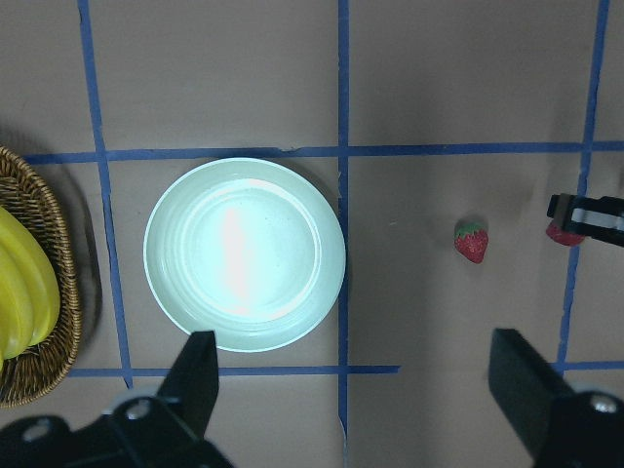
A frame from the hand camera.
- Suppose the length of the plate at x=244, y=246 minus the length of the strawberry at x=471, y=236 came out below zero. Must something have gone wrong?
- Yes
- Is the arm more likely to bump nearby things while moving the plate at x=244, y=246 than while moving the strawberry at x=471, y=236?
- Yes
